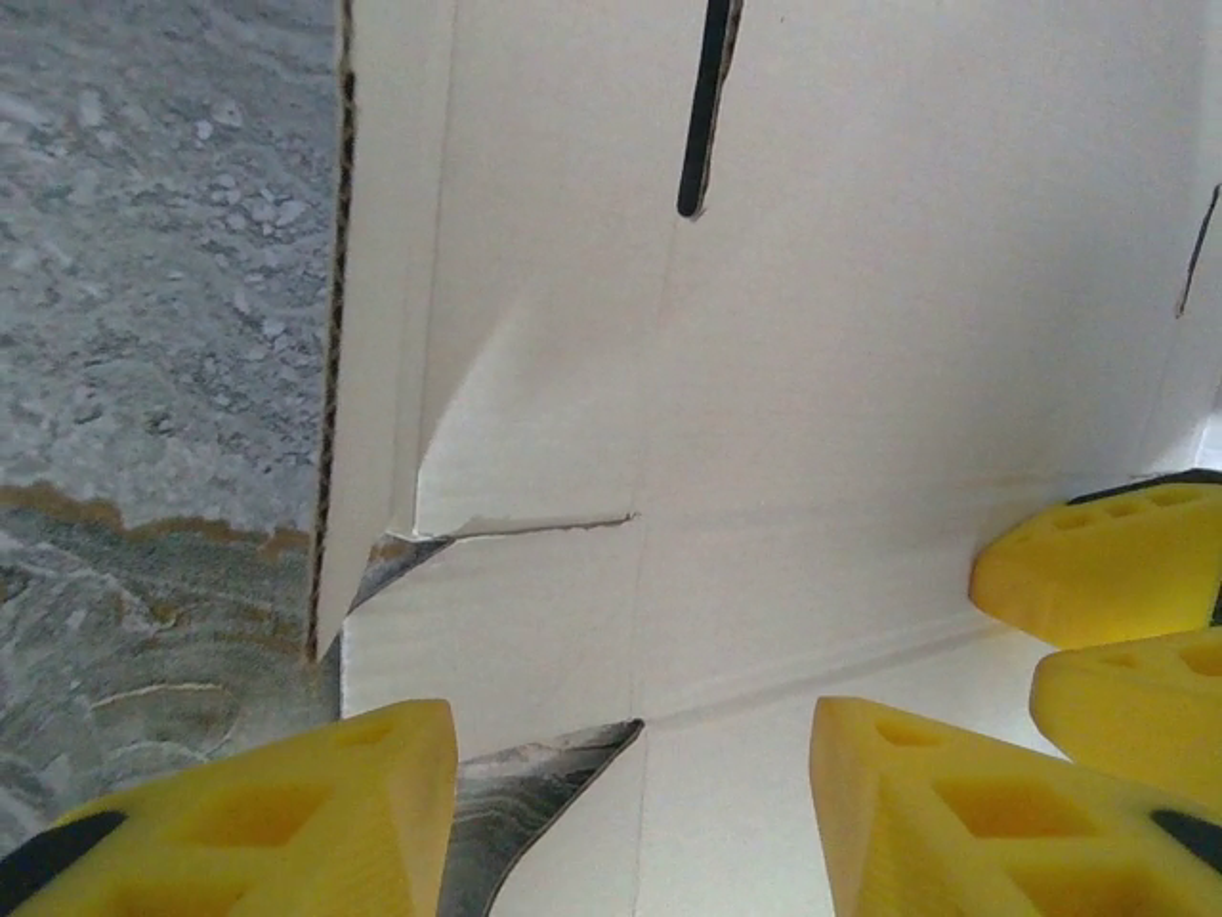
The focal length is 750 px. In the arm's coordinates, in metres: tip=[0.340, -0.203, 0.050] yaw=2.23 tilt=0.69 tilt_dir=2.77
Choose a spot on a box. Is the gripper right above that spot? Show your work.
Box: pixel (711, 453)
Going straight down, the gripper lands at: (505, 654)
Gap right in the picture ≈ 0.042 m
Gap up in the picture ≈ 0.030 m
Picture right, in the arm's axes = (cos(yaw), sin(yaw)) = (cos(2.23), sin(2.23)) = (-0.612, 0.790)
Picture up, in the arm's axes = (-sin(yaw), cos(yaw)) = (-0.790, -0.612)
Move = gap right × picture right + gap up × picture up = 0.042 × (-0.612, 0.790) + 0.030 × (-0.790, -0.612) = (-0.049, 0.015) m
Goal = tip + move = (0.340, -0.203) + (-0.049, 0.015) = (0.291, -0.188) m
Distance to move = √((-0.049)² + 0.015²) = 0.051 m
Lined up (within 0.02 m)? 0.051 ≥ 0.02, so no
